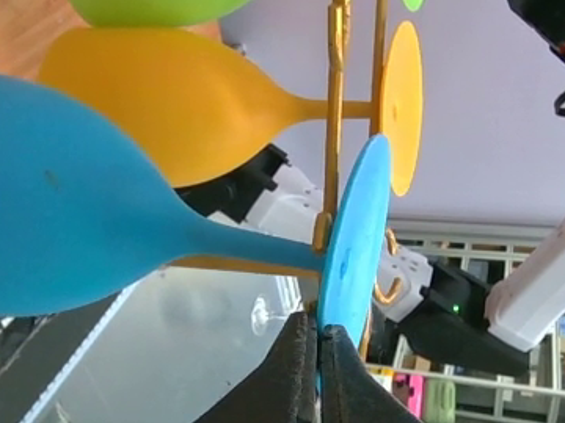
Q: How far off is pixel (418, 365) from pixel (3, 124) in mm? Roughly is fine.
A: approx 4742 mm
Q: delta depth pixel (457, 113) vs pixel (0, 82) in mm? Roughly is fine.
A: 661 mm farther.
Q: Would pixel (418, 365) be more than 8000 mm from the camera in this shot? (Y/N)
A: N
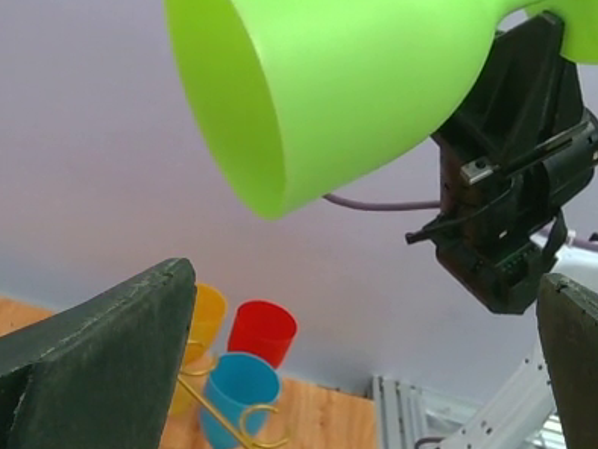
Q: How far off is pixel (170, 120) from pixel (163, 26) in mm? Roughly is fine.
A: approx 127 mm
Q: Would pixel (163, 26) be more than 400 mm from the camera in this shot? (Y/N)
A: Y
